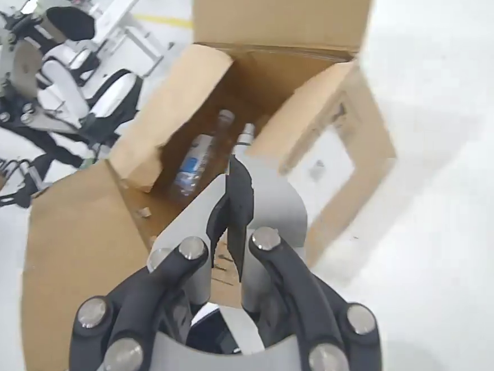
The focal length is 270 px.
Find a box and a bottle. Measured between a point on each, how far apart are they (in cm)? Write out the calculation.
Box: at (281, 3), depth ~ 25.5 cm
Bottle: at (203, 148), depth ~ 43.9 cm
Difference in the image plane ~ 15.4 cm
Depth difference = 43.9 - 25.5 = 18.4 cm
Distance = sqrt(difference in the image plane**2 + depth difference**2) = sqrt(15.4**2 + 18.4**2) = 24.0 cm
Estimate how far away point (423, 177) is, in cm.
27.9
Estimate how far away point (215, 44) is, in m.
0.377
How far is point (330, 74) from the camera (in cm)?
21.2
